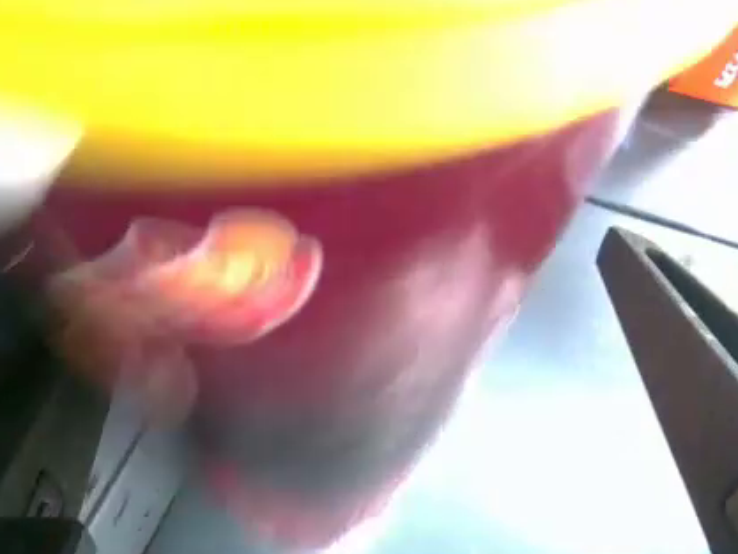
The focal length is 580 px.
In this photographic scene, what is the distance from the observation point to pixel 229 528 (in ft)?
0.598

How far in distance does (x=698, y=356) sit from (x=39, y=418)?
0.319 ft

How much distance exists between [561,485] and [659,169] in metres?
0.162

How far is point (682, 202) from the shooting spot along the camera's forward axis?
0.270 meters

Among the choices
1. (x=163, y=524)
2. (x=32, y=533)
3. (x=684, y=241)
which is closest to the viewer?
(x=32, y=533)

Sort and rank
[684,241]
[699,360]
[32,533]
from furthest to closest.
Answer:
1. [684,241]
2. [699,360]
3. [32,533]

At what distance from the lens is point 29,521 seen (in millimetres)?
65

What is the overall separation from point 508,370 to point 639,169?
12.9 cm

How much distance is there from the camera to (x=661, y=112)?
0.303 meters

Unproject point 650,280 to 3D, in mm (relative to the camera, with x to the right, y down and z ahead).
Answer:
(50, 1, 106)

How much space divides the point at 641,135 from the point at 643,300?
0.706 feet

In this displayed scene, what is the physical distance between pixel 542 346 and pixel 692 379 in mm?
133

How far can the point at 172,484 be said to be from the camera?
178mm

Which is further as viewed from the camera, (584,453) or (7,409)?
(584,453)

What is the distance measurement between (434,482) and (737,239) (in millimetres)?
174

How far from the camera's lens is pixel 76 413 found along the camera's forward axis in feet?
0.289

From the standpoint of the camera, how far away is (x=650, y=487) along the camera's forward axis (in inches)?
7.94

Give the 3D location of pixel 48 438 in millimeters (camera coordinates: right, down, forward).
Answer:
(-45, 23, 78)

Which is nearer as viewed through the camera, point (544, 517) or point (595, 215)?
point (544, 517)

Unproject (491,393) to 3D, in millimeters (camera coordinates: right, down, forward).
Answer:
(45, 43, 215)

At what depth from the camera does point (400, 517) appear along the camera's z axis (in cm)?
18.9

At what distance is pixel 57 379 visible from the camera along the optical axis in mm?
82
